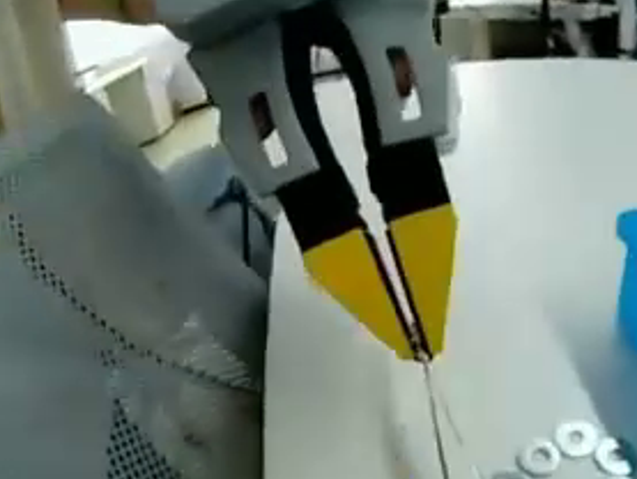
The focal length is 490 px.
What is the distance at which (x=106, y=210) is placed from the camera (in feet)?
0.70

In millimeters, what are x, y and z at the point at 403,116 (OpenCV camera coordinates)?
(24, -38, 146)

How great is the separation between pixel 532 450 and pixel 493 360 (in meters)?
0.05

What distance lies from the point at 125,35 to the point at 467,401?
444.4cm

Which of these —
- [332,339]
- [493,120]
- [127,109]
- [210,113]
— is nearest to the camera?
[332,339]

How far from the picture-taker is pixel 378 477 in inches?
6.12

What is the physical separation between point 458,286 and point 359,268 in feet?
0.34

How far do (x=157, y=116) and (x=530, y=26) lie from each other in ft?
9.04

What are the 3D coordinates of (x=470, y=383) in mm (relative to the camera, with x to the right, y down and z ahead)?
(60, 57, 181)

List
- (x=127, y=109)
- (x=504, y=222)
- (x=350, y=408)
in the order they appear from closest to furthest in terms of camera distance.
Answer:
1. (x=350, y=408)
2. (x=504, y=222)
3. (x=127, y=109)

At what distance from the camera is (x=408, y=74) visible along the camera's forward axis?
0.472 feet

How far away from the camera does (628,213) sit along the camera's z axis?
0.17 meters

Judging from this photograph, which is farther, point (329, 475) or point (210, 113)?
point (210, 113)

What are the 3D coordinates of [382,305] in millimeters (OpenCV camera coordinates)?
(20, 21, 150)

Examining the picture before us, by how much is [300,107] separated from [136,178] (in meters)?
0.11

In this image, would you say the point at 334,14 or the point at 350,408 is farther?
the point at 350,408

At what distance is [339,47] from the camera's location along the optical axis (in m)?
0.16

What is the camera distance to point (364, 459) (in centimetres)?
16.4

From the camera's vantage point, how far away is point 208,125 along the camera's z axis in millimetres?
3571

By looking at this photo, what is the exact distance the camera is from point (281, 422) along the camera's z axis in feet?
0.62

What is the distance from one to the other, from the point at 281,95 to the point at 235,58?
22 mm

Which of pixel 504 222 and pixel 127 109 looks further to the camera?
pixel 127 109

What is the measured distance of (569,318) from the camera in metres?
0.20
